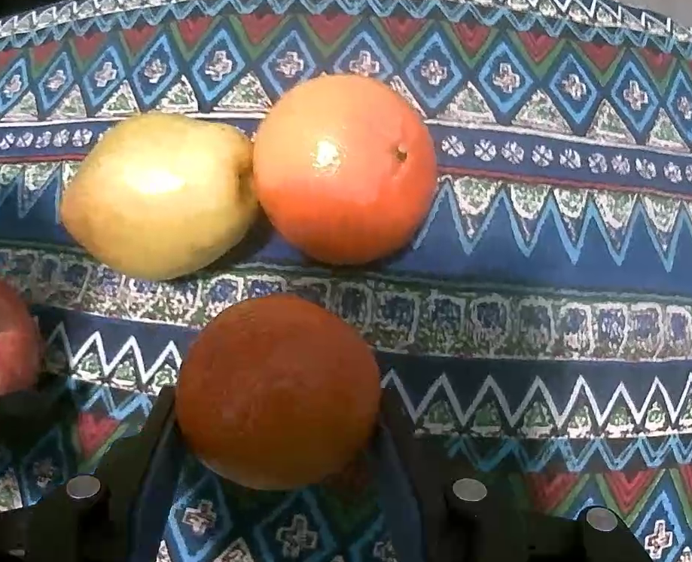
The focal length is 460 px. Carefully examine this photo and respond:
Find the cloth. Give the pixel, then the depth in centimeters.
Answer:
[559,249], 18.0 centimeters

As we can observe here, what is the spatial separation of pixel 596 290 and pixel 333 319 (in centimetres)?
12.8

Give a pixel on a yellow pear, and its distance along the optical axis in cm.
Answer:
[163, 204], 14.1 cm

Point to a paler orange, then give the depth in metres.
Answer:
[343, 177], 0.137 metres

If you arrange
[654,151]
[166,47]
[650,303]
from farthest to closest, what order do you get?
[166,47], [654,151], [650,303]

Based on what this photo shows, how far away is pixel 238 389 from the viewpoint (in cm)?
8.8

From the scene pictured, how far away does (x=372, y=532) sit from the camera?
0.145m

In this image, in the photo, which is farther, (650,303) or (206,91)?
(206,91)

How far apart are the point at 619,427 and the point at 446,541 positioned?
0.120 metres

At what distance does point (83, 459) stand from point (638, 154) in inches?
11.10

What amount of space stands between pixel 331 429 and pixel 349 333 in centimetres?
2.2

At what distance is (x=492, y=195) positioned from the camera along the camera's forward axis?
190 millimetres

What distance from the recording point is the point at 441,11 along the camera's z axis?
20.5cm

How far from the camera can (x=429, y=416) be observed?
6.33 inches

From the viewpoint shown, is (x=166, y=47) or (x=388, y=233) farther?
(x=166, y=47)

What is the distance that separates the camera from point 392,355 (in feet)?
0.558

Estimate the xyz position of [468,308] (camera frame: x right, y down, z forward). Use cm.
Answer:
(4.7, 1.0, 17.5)

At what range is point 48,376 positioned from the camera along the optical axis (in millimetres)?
168

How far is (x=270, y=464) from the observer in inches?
3.45

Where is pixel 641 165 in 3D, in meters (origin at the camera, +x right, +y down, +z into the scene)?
(0.144, -0.054, 0.186)
